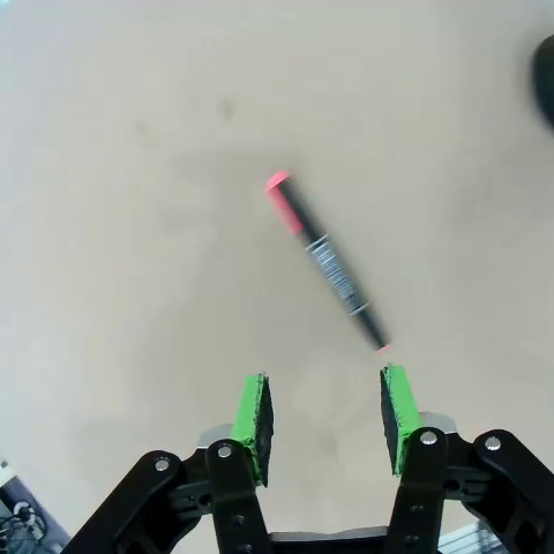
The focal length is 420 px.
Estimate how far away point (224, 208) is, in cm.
26.0
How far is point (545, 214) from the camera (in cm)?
25.4
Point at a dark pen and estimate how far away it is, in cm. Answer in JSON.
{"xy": [281, 191], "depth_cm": 24.9}
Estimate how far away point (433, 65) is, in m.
0.23
